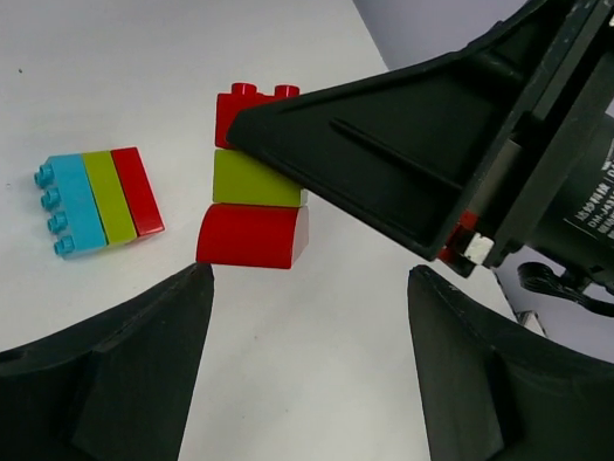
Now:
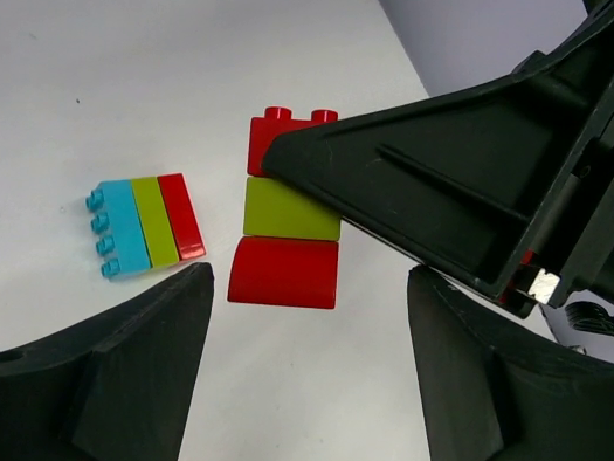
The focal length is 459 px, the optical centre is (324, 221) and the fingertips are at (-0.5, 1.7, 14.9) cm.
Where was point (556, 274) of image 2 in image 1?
[490, 237]
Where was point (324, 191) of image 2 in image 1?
[283, 162]
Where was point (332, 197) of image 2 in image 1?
[291, 167]
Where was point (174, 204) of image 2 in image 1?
[130, 178]
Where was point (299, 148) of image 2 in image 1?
[261, 122]
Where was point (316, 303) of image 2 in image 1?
[277, 266]
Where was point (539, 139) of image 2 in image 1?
[481, 112]
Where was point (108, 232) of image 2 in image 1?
[59, 208]
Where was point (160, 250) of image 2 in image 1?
[117, 227]
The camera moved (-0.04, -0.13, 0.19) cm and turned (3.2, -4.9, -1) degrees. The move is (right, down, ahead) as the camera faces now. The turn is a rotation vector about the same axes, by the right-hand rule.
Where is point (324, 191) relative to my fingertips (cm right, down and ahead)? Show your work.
Same point in image 1: (283, 162)
Lens distortion: small
Without the rotation = (283, 162) rotated by (-3.2, 4.9, 1) degrees = (323, 188)
Disparity in y = 188 - 191 = -3 px, too small to triangulate
Depth ≈ 13.9 cm
Right of the camera = (x - centre x) * depth / focal length = (324 - 324) * 13.9 / 459 = 0.0 cm
Down from the camera = (y - centre y) * depth / focal length = (191 - 221) * 13.9 / 459 = -0.9 cm
From the fingertips = (right, down, depth) - fingertips = (0.0, -0.9, 13.9) - (-0.5, 1.7, 14.9) = (0.5, -2.6, -1.0) cm
Between the fingers? no
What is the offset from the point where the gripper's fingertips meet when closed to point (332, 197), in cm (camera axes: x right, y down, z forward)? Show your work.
Same point in image 1: (291, 167)
Lens distortion: small
Without the rotation = (291, 167) rotated by (-3.2, 4.9, 1) degrees = (331, 193)
Disparity in y = 193 - 197 = -4 px, too small to triangulate
Depth ≈ 13.9 cm
Right of the camera = (x - centre x) * depth / focal length = (332 - 324) * 13.9 / 459 = 0.2 cm
Down from the camera = (y - centre y) * depth / focal length = (197 - 221) * 13.9 / 459 = -0.7 cm
From the fingertips = (right, down, depth) - fingertips = (0.2, -0.7, 13.9) - (-0.5, 1.7, 14.9) = (0.7, -2.4, -1.0) cm
Between the fingers? no
